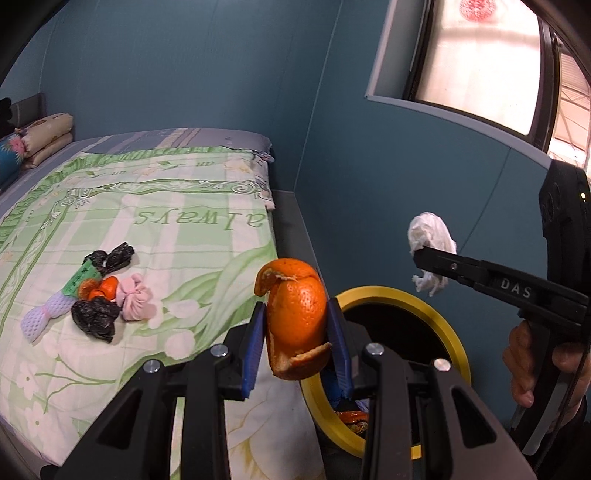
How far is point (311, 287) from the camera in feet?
0.366

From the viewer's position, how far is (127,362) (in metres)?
0.222

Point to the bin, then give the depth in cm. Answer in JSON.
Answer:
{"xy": [439, 325], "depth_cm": 31.4}

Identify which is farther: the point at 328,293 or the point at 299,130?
the point at 299,130

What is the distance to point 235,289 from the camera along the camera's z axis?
0.378m

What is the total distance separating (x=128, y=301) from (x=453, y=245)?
41.9 centimetres

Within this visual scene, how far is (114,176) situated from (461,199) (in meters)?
1.061

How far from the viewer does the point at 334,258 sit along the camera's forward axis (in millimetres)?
1018

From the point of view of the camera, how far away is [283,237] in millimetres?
1338

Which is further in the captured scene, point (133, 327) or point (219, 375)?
point (133, 327)

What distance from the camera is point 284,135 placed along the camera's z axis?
155.1 cm

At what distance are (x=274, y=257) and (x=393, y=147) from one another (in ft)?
1.638

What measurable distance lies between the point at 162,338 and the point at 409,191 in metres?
0.643

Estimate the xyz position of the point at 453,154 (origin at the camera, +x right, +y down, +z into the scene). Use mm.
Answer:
(357, -217, 386)

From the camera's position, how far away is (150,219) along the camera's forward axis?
18.48 inches

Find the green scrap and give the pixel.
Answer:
(79,281)

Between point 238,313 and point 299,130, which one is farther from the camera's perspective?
point 299,130

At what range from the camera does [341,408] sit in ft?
1.273

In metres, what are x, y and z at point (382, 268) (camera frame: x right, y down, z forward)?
(0.268, 0.053, 0.664)
